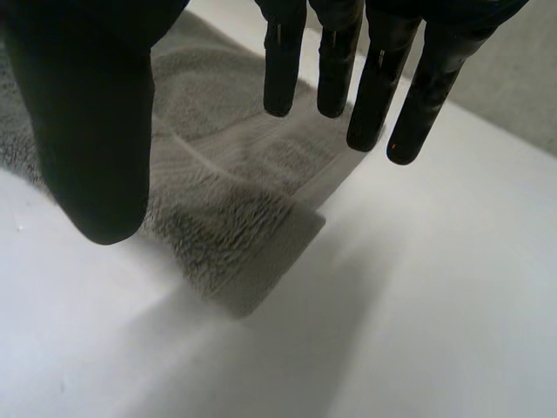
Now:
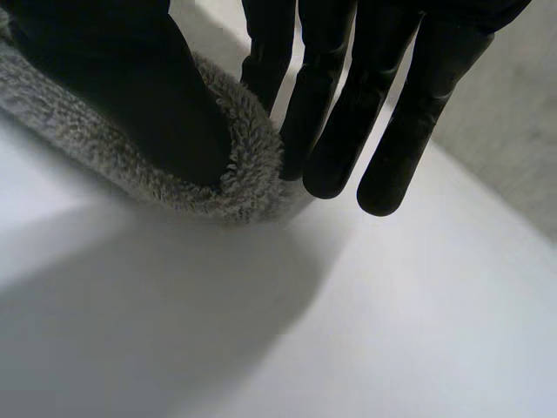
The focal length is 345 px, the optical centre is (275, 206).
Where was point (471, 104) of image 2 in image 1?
[524, 76]
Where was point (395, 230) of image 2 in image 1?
[432, 244]
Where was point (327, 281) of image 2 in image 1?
[358, 311]
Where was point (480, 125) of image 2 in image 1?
[540, 97]
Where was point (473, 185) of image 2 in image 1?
[537, 166]
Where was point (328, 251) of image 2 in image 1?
[359, 281]
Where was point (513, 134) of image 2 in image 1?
out of view
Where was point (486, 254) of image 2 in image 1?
[545, 249]
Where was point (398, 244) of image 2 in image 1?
[434, 259]
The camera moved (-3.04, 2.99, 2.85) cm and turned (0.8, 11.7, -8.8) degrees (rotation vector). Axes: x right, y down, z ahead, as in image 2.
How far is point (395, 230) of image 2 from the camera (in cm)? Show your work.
Same point in image 1: (432, 244)
Lens distortion: small
Corrected for the turn = (432, 244) rotated by (-0.8, -11.7, 8.8) degrees = (346, 263)
Shift in x = 346 - 395 = -49 px
Pixels from centre = 346 - 275 = 71 px
Depth = (focal length × move right - pixels from centre × move ahead) / shift = (345 × (-3.04) - 71 × 2.85) / (-49) = (-1048.8 - 202.35) / (-49) = -1251.15 / (-49) = 25.5 cm
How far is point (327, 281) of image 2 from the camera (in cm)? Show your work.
Same point in image 1: (358, 311)
Lens distortion: small
Corrected for the turn = (358, 311) rotated by (-0.8, -11.7, 8.8) degrees = (270, 320)
Shift in x = 270 - 327 = -57 px
Pixels from centre = 270 - 275 = -5 px
Depth = (focal length × move right - pixels from centre × move ahead) / shift = (345 × (-3.04) - (-5) × 2.85) / (-57) = (-1048.8 - (-14.25)) / (-57) = -1034.55 / (-57) = 18.1 cm
